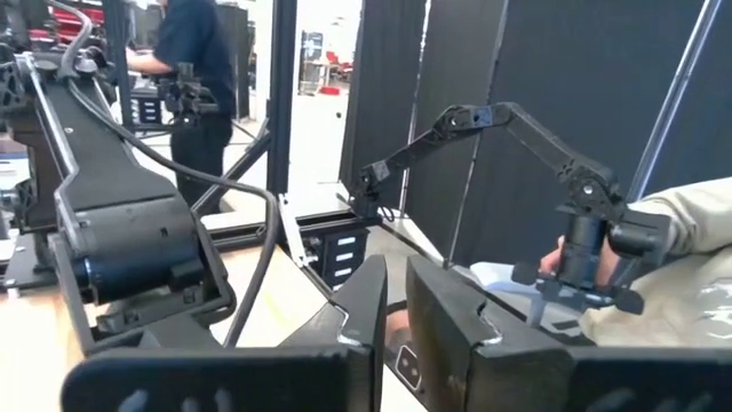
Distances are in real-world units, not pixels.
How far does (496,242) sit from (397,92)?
1357 mm

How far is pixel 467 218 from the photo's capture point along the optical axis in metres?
2.455

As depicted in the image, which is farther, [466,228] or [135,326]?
[466,228]

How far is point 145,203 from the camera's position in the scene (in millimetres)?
226

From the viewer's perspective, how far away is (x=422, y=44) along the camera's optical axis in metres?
2.644

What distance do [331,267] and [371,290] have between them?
82.6cm

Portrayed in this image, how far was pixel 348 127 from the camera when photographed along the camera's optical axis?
317.3 cm

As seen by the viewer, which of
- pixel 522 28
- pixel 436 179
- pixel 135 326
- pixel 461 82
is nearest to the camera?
pixel 135 326

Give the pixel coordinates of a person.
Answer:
[196, 69]

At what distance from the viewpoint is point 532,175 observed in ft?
6.533

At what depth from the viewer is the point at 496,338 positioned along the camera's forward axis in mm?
60

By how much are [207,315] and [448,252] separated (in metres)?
2.496

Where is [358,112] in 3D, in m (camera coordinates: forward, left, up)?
(3.060, 0.081, 0.795)

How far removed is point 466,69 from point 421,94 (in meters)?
0.530

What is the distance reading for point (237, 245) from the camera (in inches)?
29.48

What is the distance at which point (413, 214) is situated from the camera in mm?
3063

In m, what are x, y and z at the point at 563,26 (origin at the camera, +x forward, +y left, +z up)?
(1.839, -0.977, 0.913)

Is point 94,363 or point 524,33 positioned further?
point 524,33
